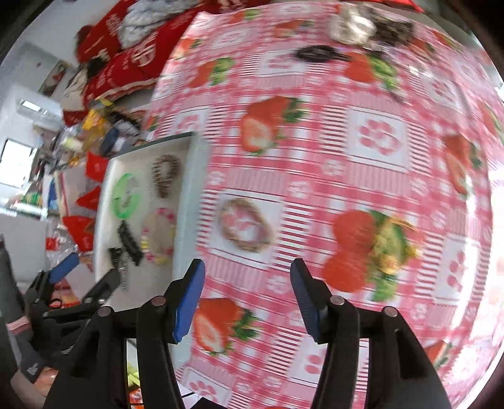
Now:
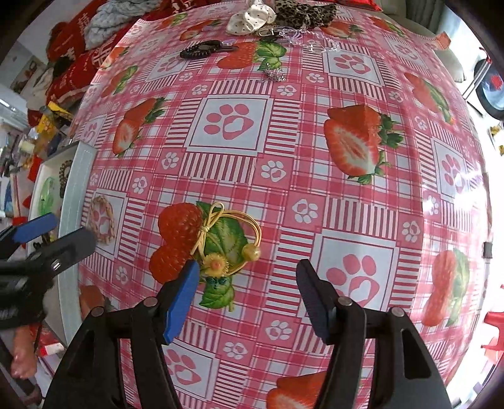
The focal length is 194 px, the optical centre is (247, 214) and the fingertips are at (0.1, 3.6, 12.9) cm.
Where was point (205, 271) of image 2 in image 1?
[383, 270]
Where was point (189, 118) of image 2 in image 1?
[340, 126]
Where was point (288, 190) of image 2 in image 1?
[429, 203]
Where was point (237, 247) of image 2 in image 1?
[400, 248]
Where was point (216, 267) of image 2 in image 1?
[391, 266]
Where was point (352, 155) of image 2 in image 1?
[459, 177]
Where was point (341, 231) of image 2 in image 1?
[456, 233]
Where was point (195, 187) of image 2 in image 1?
[365, 196]
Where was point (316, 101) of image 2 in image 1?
[432, 128]
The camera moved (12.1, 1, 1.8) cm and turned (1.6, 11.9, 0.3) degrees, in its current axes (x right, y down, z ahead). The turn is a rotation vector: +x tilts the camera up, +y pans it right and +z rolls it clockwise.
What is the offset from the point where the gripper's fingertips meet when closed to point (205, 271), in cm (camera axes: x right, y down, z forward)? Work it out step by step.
In image 1: (383, 270)
Lens distortion: too large to triangulate
Depth ≈ 13.9 cm
Right of the camera = (x − centre x) × depth / focal length = (205 − 247) × 13.9 / 194 = -3.0 cm
Down from the camera = (y − centre y) × depth / focal length = (271 − 214) × 13.9 / 194 = 4.1 cm
Offset = (right, down, depth) − fingertips = (-3.0, 4.1, 13.9) − (0.1, 3.6, 12.9) = (-3.1, 0.5, 1.0) cm
Is that point where the fingertips would close? maybe
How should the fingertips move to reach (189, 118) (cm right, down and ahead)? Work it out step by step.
In image 1: (340, 126)
Lens distortion: too large to triangulate
Depth ≈ 17.7 cm
Right of the camera ≈ -6.0 cm
Down from the camera ≈ -10.0 cm
Offset = (right, down, depth) − fingertips = (-6.0, -10.0, 17.7) − (0.1, 3.6, 12.9) = (-6.1, -13.6, 4.8) cm
Is that point where the fingertips would close? no
